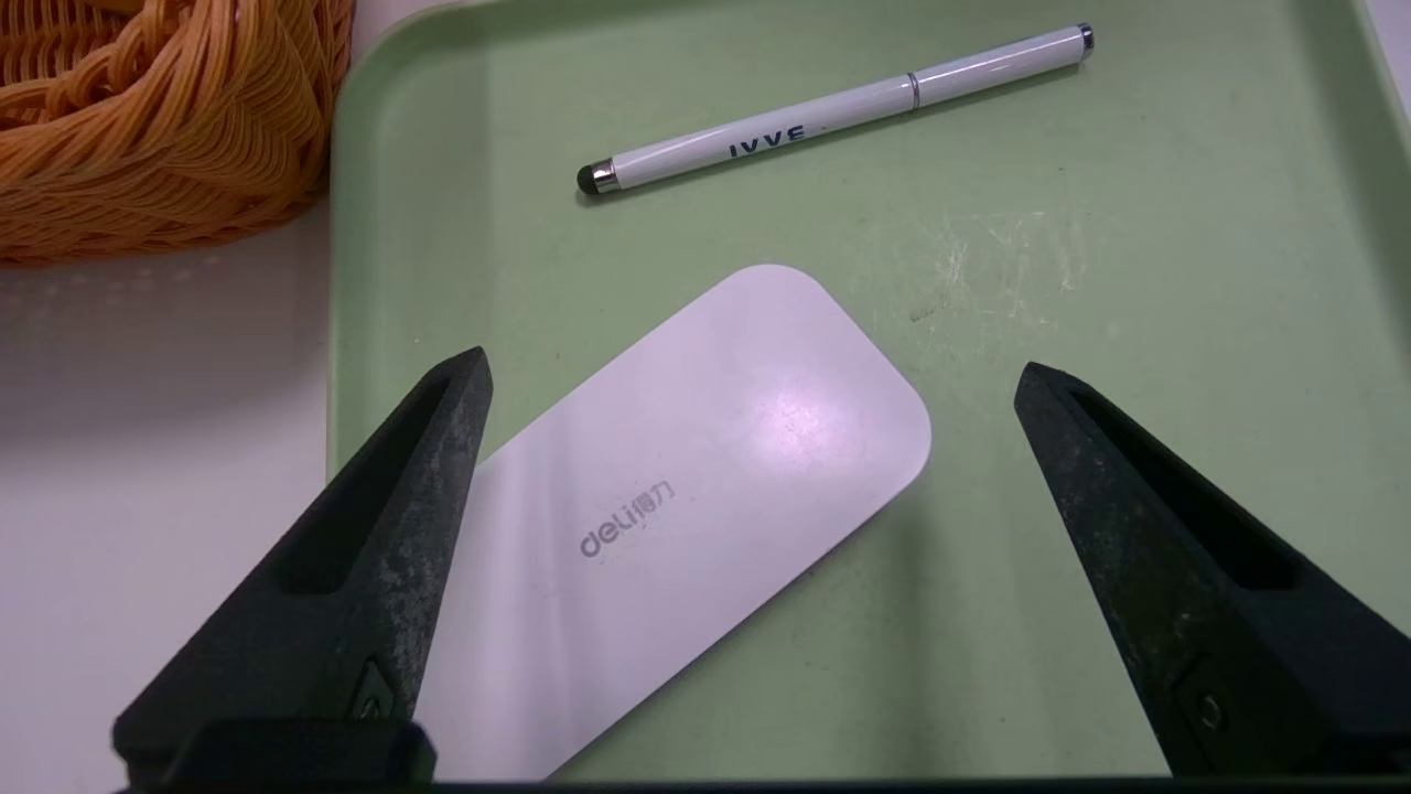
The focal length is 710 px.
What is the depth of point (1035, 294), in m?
0.176
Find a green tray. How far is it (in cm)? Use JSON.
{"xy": [1124, 222], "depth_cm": 17.7}
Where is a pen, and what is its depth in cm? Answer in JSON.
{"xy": [1061, 47], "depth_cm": 18.1}
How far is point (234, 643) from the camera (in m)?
0.067
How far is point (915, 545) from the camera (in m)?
0.167
